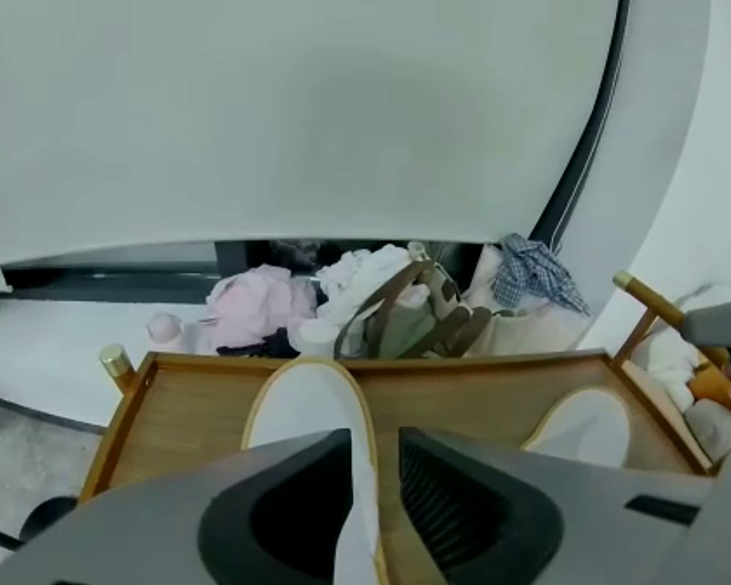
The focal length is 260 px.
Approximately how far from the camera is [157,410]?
0.609ft

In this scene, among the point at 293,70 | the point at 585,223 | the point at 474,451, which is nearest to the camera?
the point at 474,451

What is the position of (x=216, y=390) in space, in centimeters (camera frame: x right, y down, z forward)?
(-13.8, 8.9, 21.5)

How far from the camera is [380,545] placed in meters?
0.13

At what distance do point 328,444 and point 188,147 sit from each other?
1.869 feet

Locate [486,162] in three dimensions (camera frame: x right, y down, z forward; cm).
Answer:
(29.0, -31.8, 56.6)

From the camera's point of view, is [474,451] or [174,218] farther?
[174,218]

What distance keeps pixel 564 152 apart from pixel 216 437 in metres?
0.93

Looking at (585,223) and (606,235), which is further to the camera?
(585,223)

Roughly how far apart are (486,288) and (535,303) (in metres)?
0.15

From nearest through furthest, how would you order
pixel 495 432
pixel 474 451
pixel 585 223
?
pixel 474 451 < pixel 495 432 < pixel 585 223

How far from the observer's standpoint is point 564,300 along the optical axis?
509mm

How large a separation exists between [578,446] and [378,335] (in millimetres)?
375

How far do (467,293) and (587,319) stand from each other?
345mm

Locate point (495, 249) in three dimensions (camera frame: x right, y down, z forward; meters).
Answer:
(0.374, -0.127, 0.706)

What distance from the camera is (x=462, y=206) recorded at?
2.082ft

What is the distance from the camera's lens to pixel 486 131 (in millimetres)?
515

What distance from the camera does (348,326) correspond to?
0.51 m

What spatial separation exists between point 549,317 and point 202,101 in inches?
33.86

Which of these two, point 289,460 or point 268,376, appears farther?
point 268,376

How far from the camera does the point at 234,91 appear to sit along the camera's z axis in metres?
0.38

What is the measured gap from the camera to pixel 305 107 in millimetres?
428

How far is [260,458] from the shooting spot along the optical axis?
3.03 inches
